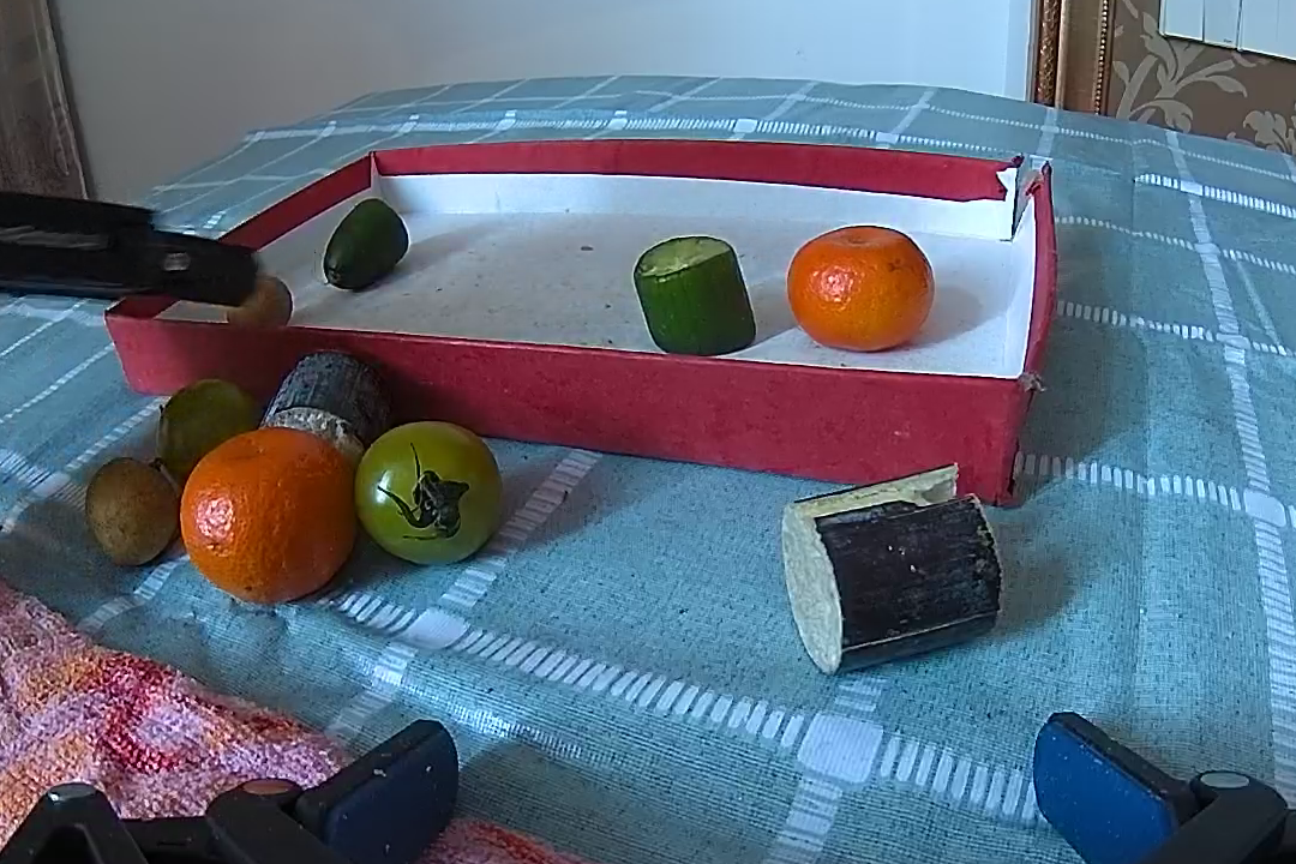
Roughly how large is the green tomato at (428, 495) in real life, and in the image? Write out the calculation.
Physical span: about 3.1 cm
Edges: (428, 421), (428, 563)
Span in the image = 563 - 421 = 142 px
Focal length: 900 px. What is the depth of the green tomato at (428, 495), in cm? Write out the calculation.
Depth = focal length * physical span / span in the image = 900 * 3.1 / 142 = 19.6 cm
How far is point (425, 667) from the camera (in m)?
0.17
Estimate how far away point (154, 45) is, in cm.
83.5
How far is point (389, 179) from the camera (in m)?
0.40
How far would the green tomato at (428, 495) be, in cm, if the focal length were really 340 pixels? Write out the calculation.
Depth = focal length * physical span / span in the image = 340 * 3.1 / 142 = 7.4 cm
